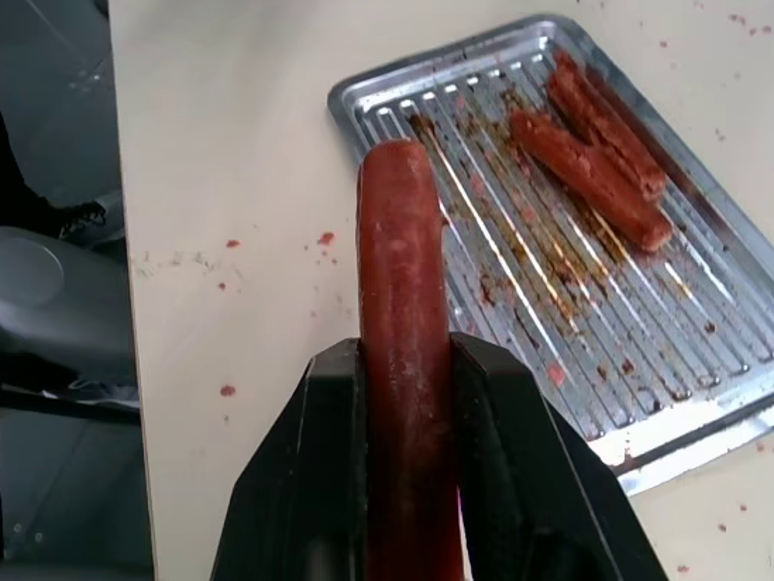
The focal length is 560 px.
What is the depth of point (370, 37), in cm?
30.7
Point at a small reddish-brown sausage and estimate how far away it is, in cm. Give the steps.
Location: (587, 110)
Edge pixels: (589, 142), (620, 117)
Size in the image = sqrt((620 - 589)^2 + (142 - 117)^2) = 40 px
True size ≈ 1.8 cm
Distance = focal length * true size / size in the image = 560 * 1.8 / 40 = 25.2 cm
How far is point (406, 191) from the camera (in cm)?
10.0
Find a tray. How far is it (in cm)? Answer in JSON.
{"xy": [677, 353], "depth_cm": 22.0}
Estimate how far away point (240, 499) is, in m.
0.06
